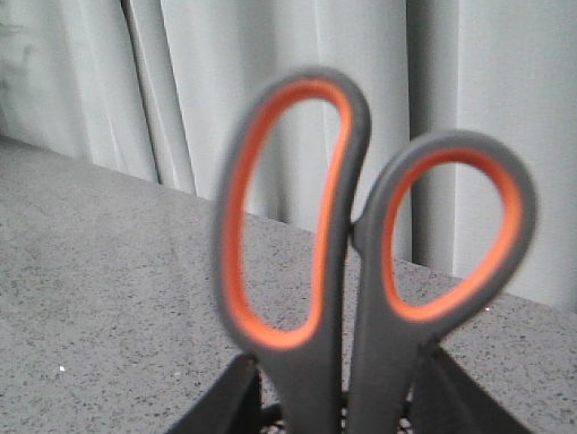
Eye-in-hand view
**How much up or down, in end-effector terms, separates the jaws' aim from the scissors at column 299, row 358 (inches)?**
0.4 up

